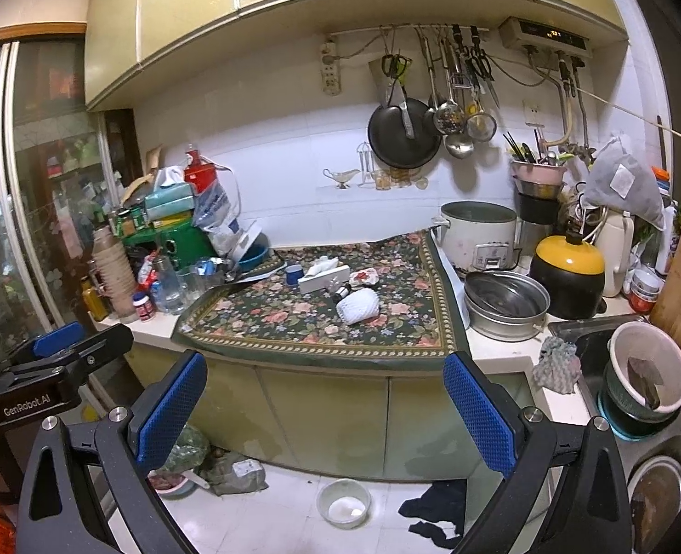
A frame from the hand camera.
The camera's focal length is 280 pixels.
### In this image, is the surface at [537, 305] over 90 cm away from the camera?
no

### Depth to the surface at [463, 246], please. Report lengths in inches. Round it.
about 28 in

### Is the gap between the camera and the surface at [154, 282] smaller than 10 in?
no

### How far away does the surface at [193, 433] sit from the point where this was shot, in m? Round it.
about 0.87 m

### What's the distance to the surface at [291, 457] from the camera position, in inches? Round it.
about 34 in

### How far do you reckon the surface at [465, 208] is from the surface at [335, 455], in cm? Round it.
about 88 cm

